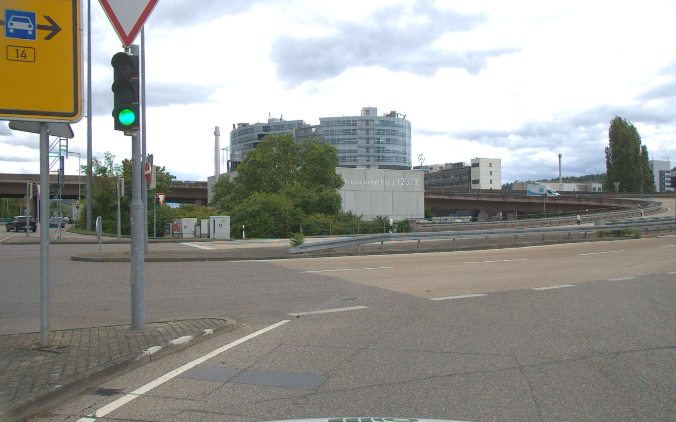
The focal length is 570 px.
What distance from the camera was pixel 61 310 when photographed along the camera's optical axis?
377 inches

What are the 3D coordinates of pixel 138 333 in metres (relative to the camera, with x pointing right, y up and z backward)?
(-2.51, -1.47, -6.96)

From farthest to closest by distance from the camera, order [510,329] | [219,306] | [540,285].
1. [540,285]
2. [219,306]
3. [510,329]

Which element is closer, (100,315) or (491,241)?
(100,315)

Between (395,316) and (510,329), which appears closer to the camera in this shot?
(510,329)

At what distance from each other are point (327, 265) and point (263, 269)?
89.1 inches

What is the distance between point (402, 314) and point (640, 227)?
92.8 feet

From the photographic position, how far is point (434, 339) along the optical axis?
7.15 metres

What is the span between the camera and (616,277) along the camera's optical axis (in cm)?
1462

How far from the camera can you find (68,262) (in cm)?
1881

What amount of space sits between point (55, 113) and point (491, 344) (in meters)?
5.67

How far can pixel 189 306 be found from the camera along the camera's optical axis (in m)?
10.1

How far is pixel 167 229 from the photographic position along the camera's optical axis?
4785 centimetres

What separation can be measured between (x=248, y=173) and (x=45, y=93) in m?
73.7

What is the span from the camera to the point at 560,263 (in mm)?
18538

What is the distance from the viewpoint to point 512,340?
717 centimetres

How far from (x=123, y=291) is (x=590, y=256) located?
54.0 feet

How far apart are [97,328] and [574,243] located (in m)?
24.6

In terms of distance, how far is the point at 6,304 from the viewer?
10196mm

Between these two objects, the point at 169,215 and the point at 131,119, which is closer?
the point at 131,119

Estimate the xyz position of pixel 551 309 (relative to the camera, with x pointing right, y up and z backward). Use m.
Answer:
(3.51, -1.65, -9.59)

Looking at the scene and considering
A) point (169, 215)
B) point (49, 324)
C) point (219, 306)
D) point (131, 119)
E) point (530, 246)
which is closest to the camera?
point (131, 119)

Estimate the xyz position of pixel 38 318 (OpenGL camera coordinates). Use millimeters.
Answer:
(-4757, -1644, -8856)
